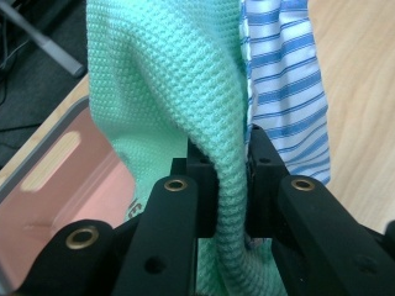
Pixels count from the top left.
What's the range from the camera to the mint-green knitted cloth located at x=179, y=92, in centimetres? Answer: 8.8 cm from the camera.
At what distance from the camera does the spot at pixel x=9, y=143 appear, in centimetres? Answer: I'd estimate 137.3 cm.
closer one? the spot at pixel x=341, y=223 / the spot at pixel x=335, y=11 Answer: The spot at pixel x=341, y=223 is closest.
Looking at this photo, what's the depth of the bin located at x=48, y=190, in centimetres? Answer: 31.5 cm, roughly.
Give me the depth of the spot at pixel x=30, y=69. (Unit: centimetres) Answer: 151.3 cm or so.
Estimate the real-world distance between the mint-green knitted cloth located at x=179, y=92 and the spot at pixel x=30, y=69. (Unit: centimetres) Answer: Roughly 175.1 cm.
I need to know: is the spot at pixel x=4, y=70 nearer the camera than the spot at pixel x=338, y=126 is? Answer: no
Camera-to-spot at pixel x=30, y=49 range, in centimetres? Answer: It's roughly 156.8 cm from the lens.
